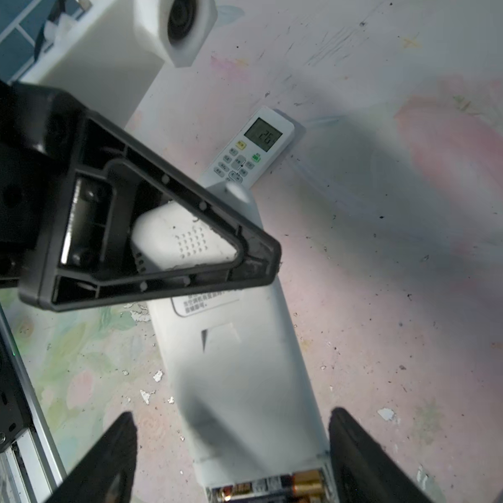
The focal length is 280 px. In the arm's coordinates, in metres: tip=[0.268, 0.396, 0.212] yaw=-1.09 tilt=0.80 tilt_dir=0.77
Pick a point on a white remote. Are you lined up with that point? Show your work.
White remote: pixel (237, 357)
Spot straight below the gripper: (228, 423)
Offset right in the picture ≈ 0.005 m
Offset up in the picture ≈ 0.020 m
Picture right, in the arm's axes = (cos(yaw), sin(yaw)) = (cos(-1.09), sin(-1.09)) = (0.462, -0.887)
Picture up, in the arm's axes = (-sin(yaw), cos(yaw)) = (0.887, 0.462)
Move = offset right * picture right + offset up * picture up = 0.005 * (0.462, -0.887) + 0.020 * (0.887, 0.462) = (0.020, 0.005) m
Goal = tip + move = (0.268, 0.396) + (0.020, 0.005) = (0.288, 0.401) m
Length of the move = sqrt(0.020^2 + 0.005^2) = 0.021 m
Lined up (within 0.02 m)? 0.021 >= 0.02, so no
